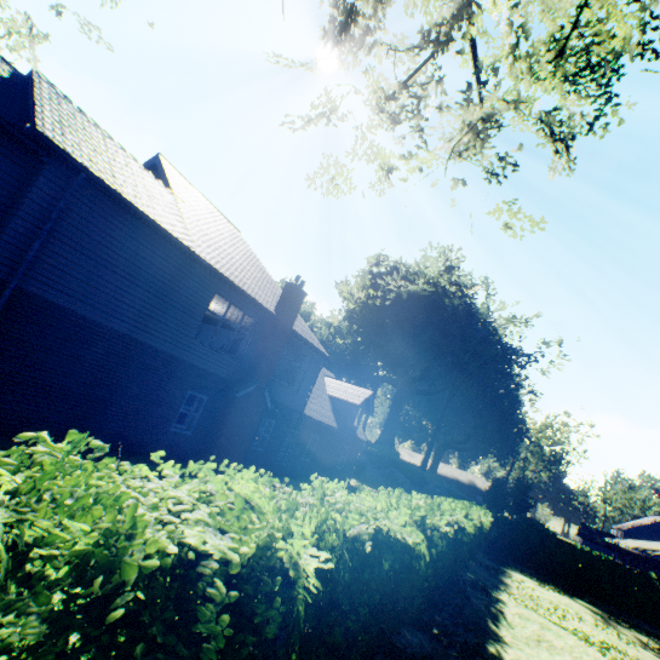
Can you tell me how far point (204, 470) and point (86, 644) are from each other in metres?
2.16

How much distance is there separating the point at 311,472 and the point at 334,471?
3.20 m

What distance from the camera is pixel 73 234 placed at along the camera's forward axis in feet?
34.3

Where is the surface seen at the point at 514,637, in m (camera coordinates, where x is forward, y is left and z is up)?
(10.56, -5.27, -8.80)

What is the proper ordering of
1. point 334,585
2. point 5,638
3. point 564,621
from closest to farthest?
point 5,638, point 334,585, point 564,621

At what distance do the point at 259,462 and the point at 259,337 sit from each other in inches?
257

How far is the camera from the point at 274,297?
19.4m

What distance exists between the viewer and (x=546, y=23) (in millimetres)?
3864

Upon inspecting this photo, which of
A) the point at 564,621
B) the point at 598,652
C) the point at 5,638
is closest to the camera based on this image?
the point at 5,638

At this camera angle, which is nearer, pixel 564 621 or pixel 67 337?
pixel 67 337

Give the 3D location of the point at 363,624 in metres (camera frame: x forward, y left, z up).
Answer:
(5.96, -0.55, -4.72)

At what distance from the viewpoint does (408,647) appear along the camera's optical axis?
23.9ft

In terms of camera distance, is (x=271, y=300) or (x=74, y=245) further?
(x=271, y=300)

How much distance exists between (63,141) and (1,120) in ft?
4.45

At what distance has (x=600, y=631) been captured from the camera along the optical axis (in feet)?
47.2

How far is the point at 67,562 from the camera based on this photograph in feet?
6.94

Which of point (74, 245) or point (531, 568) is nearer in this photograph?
point (74, 245)

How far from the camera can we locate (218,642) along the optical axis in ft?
7.44

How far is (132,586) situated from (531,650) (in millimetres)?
12556

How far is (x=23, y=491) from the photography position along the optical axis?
7.16 feet

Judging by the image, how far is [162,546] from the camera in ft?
7.24

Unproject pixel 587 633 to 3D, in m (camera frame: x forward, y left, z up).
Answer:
(13.61, -9.53, -11.24)

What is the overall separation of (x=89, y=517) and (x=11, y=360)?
33.4ft
